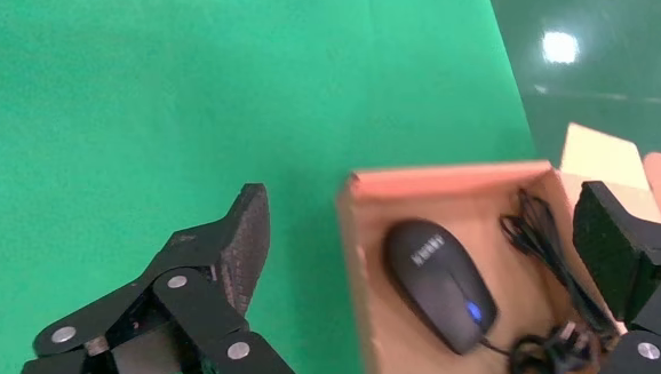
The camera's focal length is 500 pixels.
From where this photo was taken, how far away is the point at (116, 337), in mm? ~97 mm
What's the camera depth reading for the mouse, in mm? ~336 mm
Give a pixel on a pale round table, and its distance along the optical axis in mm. I can't spot any pale round table.
